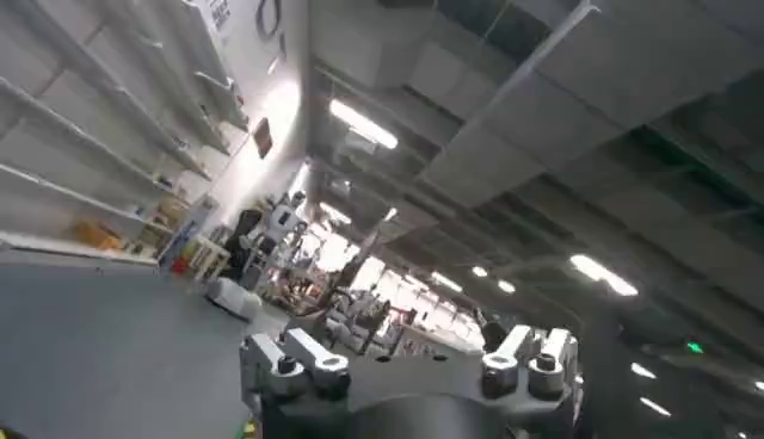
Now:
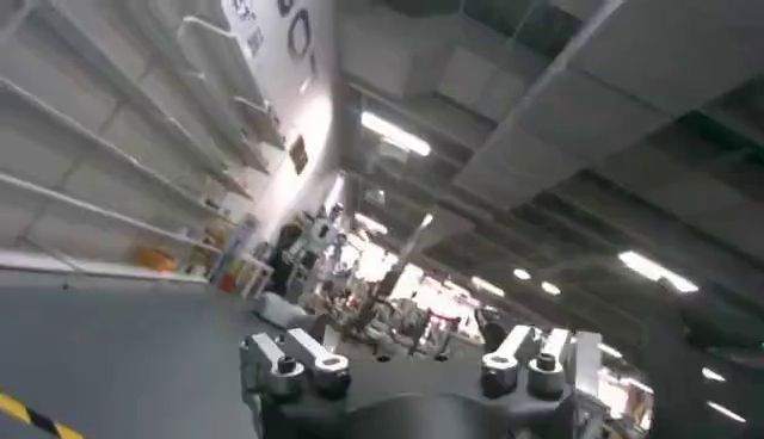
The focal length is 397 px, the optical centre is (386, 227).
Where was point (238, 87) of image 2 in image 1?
[199, 61]
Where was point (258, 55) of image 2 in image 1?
[223, 29]
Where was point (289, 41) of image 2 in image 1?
[258, 18]
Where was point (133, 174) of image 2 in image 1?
[76, 144]
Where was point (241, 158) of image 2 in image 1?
[200, 136]
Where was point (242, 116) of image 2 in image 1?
[203, 92]
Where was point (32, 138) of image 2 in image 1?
out of view
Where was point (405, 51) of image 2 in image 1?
[377, 42]
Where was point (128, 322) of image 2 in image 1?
[61, 302]
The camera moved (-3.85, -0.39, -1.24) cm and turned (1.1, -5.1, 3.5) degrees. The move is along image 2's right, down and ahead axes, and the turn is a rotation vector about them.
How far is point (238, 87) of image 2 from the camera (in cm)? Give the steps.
In image 1: (199, 61)
Lens distortion: small
Corrected for the turn = (199, 61) rotated by (-1.1, 5.1, -3.5) degrees = (233, 86)
Shift in x = 233 − 238 = -5 px, too small to triangulate
Depth ≈ 301.7 cm
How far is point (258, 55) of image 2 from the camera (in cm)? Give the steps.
In image 1: (223, 29)
Lens distortion: small
Corrected for the turn = (223, 29) rotated by (-1.1, 5.1, -3.5) degrees = (253, 53)
Shift in x = 253 − 258 = -5 px, too small to triangulate
Depth ≈ 317.7 cm
